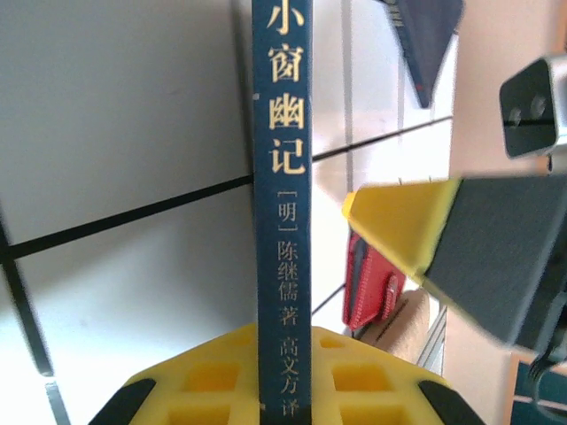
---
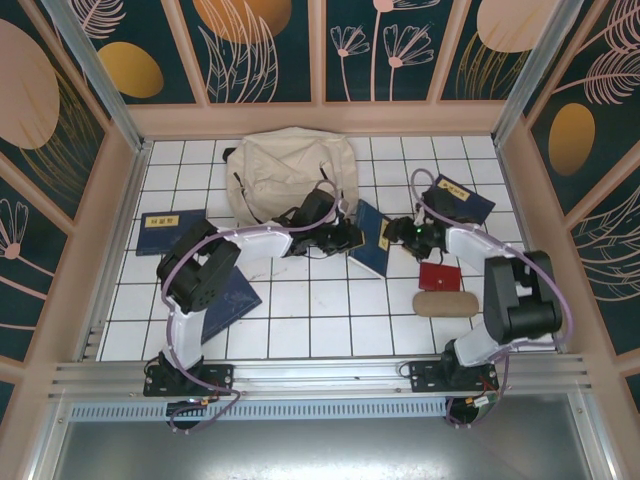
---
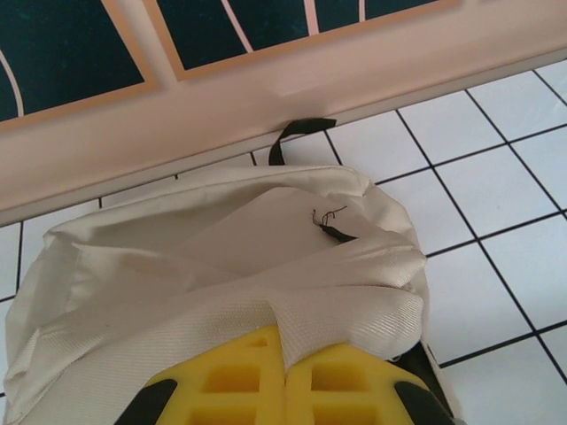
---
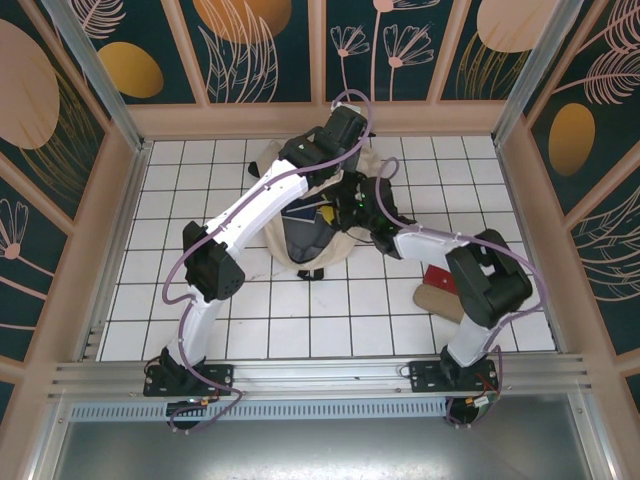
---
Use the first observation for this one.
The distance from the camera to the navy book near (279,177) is 5.5 centimeters.
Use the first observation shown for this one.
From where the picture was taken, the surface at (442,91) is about 40.7 centimeters away.
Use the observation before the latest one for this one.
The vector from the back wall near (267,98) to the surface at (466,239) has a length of 27.9 centimeters.
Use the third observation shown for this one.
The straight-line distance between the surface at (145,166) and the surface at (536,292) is 46.5 centimeters.
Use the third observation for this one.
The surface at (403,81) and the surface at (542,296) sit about 30.2 centimeters from each other.
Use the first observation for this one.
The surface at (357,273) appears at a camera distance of 25.7 centimeters.
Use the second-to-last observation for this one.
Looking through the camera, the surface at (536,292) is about 34.0 centimeters away.
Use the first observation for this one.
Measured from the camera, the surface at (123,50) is 11.2 centimeters away.
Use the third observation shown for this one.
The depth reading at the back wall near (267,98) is 42.9 centimeters.
